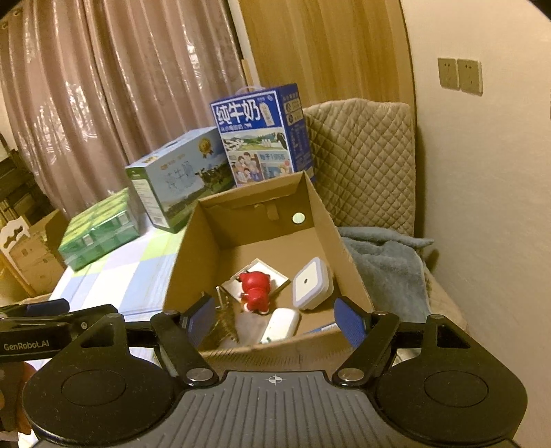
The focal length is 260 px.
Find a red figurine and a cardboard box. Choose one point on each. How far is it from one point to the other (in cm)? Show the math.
Red figurine: pixel (255, 283), depth: about 39.3 cm
Cardboard box: pixel (261, 126), depth: about 58.1 cm
Difference in the image plane: about 33.8 cm
Depth difference = 58.1 - 39.3 = 18.8 cm
Distance = sqrt(difference in the image plane^2 + depth difference^2) = sqrt(33.8^2 + 18.8^2) = 38.7 cm
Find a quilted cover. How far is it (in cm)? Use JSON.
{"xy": [362, 145], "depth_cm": 70.1}
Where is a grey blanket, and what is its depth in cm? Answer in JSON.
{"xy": [389, 265], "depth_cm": 68.9}
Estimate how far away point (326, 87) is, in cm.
64.8
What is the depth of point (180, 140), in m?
0.659
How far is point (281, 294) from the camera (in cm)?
41.1
